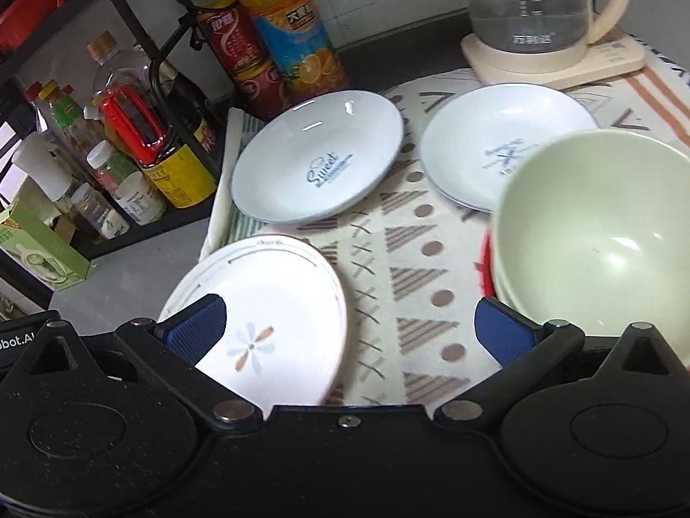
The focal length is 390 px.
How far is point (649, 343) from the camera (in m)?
0.068
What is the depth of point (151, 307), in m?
0.392
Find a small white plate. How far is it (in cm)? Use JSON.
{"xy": [330, 149], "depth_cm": 43.9}
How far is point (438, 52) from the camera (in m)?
0.488
